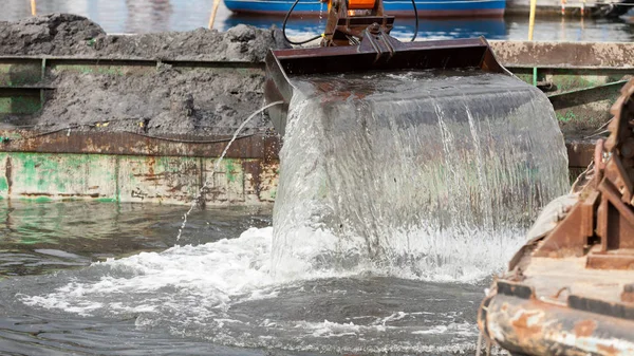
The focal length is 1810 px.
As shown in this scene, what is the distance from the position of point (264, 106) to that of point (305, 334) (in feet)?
22.8

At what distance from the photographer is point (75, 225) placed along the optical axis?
61.3 ft

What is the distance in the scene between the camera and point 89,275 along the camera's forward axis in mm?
15407

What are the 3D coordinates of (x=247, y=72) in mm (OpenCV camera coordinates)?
(-867, -1323, 22693)

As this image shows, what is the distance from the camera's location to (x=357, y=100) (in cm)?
1611

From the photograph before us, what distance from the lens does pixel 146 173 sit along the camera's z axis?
2005 centimetres

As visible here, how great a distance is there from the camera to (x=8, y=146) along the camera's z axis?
2010 cm

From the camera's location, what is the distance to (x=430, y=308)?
535 inches

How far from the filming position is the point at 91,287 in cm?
1476

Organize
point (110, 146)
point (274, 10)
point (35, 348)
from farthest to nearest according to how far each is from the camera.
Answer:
point (274, 10), point (110, 146), point (35, 348)

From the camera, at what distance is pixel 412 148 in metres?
16.0

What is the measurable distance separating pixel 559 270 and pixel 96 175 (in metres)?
11.9

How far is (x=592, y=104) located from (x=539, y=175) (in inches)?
195

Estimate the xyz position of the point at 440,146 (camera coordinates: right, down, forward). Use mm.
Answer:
(1095, -282, 16115)

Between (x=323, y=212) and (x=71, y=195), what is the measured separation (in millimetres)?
5440

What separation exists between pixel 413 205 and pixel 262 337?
3.81 m

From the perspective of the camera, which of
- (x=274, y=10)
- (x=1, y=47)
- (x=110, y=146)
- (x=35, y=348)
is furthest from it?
(x=274, y=10)

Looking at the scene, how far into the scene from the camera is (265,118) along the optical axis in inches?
836

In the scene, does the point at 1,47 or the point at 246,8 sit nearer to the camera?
the point at 1,47

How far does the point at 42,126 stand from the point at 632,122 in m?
13.4

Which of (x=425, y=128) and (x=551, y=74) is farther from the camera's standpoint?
(x=551, y=74)

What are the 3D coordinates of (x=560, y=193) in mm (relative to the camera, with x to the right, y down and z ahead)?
(2282, 148, 16978)

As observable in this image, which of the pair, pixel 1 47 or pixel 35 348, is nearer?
pixel 35 348
